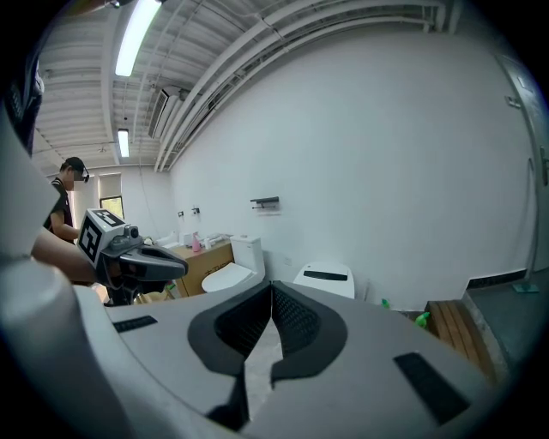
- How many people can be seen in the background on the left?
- One person can be seen there.
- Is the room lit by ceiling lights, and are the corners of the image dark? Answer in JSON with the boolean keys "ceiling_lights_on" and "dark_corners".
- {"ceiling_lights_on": true, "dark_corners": true}
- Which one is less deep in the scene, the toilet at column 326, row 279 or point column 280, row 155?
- the toilet at column 326, row 279
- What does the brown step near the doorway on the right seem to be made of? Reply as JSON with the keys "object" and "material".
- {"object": "brown step", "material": "wood"}
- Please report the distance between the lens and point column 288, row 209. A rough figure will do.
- 1.2 meters
